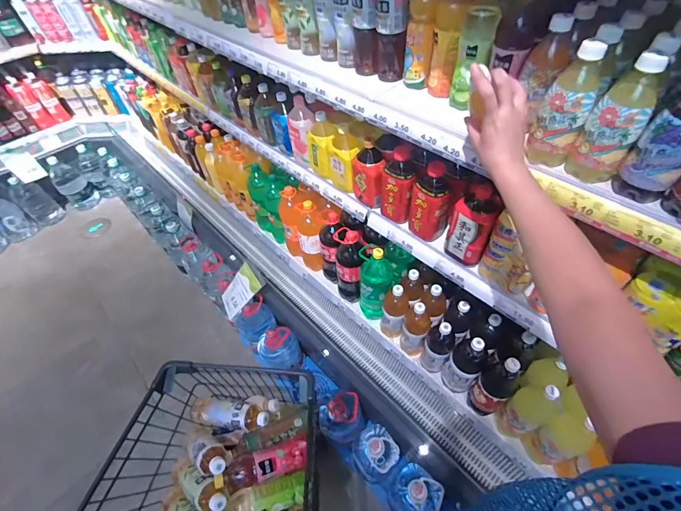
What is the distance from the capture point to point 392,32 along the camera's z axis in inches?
27.18

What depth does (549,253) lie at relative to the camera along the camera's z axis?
402mm

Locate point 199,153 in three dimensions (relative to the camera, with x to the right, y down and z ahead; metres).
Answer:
(-0.669, -0.484, 1.590)

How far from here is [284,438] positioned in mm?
789

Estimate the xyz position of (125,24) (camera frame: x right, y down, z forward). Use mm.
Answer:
(-1045, -1126, 1633)

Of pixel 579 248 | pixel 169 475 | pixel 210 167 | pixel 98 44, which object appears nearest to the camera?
pixel 579 248

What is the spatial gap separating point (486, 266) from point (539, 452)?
488 millimetres

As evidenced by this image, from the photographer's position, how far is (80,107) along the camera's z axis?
84.84 inches

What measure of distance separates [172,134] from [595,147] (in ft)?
5.833

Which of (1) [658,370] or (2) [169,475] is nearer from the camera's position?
(1) [658,370]

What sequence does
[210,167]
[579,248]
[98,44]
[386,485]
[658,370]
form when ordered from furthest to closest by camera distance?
[98,44]
[210,167]
[386,485]
[579,248]
[658,370]

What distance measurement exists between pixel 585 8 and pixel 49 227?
2.835 m

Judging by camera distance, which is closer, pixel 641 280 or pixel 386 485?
pixel 641 280

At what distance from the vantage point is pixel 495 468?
947 mm

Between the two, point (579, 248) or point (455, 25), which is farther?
point (455, 25)

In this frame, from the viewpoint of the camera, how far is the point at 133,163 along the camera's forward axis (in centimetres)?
202.3

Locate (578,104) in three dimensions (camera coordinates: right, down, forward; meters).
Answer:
(0.326, -0.207, 0.461)

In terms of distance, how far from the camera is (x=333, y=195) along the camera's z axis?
3.452 ft

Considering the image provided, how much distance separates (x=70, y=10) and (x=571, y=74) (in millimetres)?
2522

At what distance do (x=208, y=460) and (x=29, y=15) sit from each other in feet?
8.319

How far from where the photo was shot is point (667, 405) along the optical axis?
0.250 m

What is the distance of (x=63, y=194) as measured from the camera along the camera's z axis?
7.066 ft

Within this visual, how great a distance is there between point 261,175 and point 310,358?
0.800m
